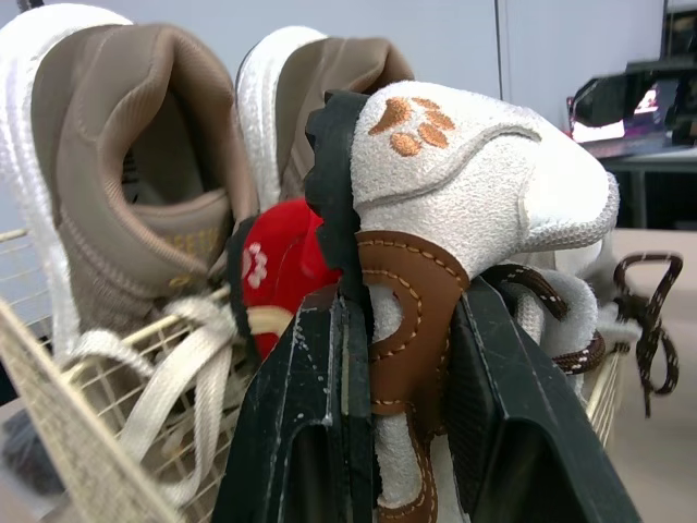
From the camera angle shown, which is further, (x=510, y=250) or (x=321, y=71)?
(x=321, y=71)

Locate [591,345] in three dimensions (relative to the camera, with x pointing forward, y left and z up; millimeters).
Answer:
(91, -51, -19)

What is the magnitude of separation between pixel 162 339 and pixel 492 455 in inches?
5.16

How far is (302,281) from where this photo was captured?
139mm

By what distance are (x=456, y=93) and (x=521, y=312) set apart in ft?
0.155

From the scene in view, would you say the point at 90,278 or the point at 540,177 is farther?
the point at 90,278

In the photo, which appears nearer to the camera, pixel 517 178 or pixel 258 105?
pixel 517 178

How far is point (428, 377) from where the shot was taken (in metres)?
0.075

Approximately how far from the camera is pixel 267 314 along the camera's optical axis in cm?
15.2

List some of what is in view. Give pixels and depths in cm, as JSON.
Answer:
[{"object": "white paw-print shoe", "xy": [478, 175], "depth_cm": 7.7}]

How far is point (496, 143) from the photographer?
8.1 centimetres

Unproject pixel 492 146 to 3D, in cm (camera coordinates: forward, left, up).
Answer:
(8.0, -2.6, 2.0)

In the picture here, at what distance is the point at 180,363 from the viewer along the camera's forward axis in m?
0.148

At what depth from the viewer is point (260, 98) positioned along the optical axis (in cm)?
24.1

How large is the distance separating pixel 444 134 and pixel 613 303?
6.68 inches

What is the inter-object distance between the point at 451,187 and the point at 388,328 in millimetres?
27

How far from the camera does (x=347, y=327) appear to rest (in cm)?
7.2

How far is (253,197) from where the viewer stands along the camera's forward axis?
7.49 inches
